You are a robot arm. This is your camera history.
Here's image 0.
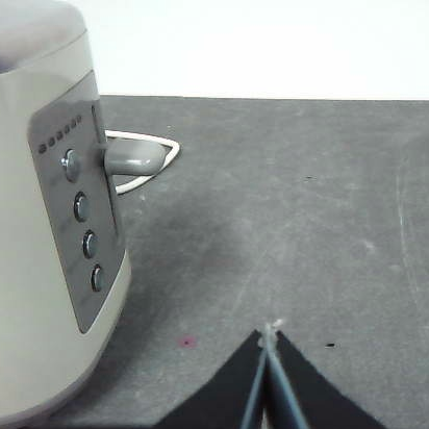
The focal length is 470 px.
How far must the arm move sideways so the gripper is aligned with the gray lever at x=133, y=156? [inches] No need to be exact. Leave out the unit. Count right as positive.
-3
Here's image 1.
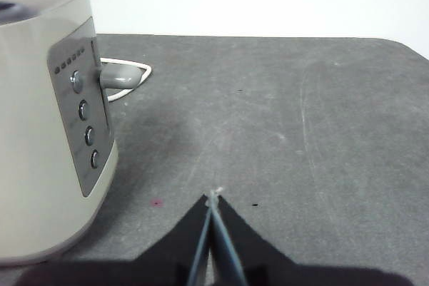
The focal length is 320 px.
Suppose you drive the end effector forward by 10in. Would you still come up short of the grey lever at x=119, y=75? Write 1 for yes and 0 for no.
0
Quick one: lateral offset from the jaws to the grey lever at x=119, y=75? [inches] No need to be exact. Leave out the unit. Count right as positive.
-3
